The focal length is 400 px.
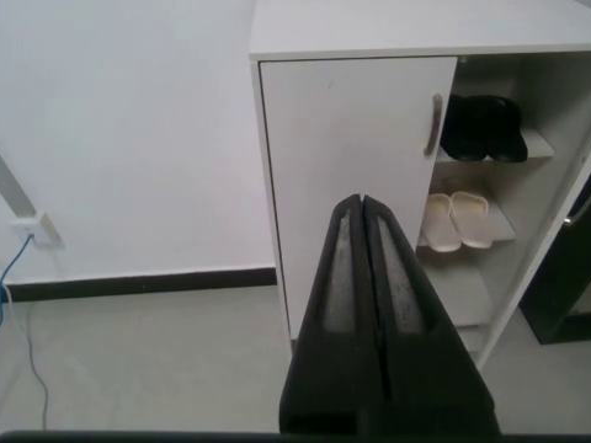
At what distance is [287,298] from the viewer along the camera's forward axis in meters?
0.771

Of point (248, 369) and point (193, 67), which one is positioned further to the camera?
point (248, 369)

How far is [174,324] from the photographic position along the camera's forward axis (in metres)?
1.096

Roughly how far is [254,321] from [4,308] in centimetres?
68.5

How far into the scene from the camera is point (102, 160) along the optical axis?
88.2 cm

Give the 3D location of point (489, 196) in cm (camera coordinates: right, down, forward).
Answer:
(44.3, -5.8, 89.5)

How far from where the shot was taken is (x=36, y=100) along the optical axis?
31.08 inches

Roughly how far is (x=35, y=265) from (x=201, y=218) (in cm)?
45.9

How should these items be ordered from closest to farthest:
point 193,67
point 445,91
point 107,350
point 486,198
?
point 445,91 < point 193,67 < point 486,198 < point 107,350

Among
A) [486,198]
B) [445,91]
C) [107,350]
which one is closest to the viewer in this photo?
[445,91]

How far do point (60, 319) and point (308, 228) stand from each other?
0.835 metres

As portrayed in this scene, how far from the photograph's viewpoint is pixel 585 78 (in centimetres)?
57.2

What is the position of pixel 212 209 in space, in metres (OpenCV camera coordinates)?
(-0.195, -0.027, 0.982)

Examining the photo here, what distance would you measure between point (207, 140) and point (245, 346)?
1.715ft

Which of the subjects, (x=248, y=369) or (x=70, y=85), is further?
(x=248, y=369)

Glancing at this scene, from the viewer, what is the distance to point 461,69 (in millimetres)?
765

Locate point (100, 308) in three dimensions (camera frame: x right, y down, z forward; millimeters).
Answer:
(-527, 236, 1142)

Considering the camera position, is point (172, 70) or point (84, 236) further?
point (84, 236)

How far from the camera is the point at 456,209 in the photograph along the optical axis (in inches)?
33.06

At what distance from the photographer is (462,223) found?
2.669 ft

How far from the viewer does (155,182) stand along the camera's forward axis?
923mm

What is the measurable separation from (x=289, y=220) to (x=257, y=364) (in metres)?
0.520

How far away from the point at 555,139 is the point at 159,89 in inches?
28.05
